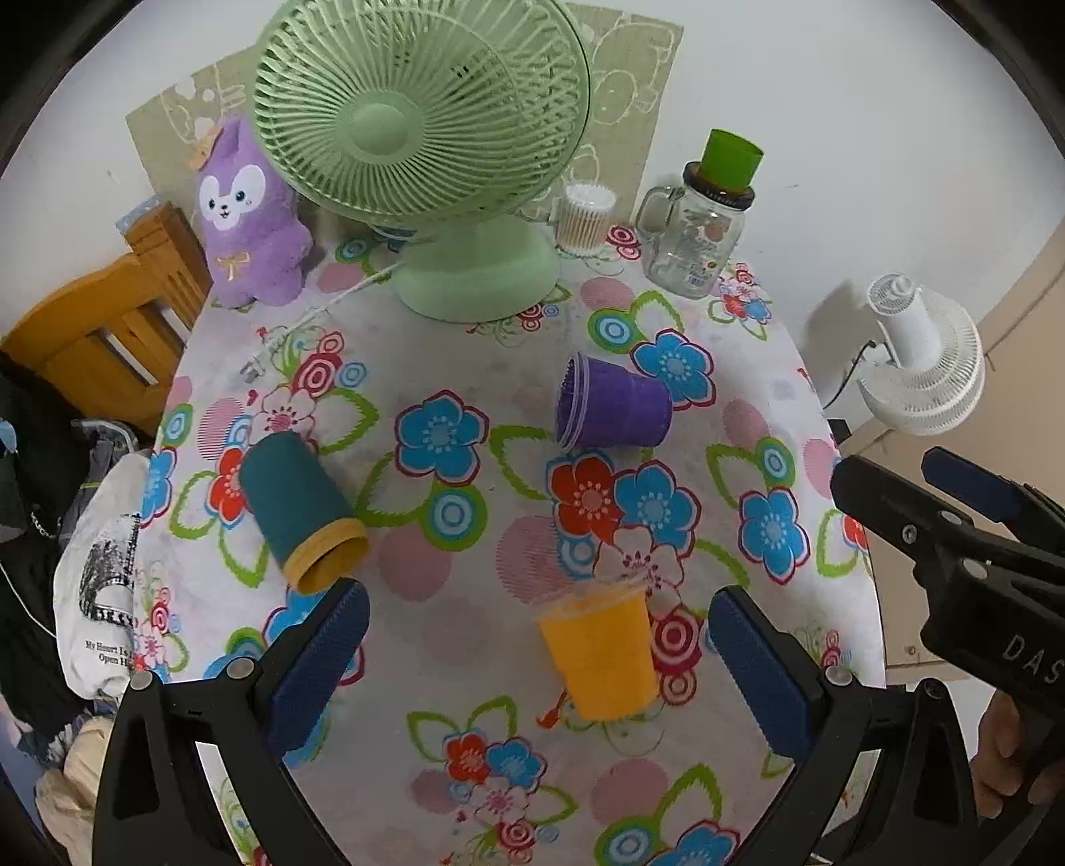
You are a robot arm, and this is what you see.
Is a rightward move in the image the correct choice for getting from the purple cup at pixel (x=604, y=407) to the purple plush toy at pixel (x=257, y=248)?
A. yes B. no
B.

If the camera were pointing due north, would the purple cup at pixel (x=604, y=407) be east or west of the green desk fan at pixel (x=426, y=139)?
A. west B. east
B.

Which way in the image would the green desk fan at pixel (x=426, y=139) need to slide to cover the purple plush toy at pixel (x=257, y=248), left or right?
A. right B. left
B.

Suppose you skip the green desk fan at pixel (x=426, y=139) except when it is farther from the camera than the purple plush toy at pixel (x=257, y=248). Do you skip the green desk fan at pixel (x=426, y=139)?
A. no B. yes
B.

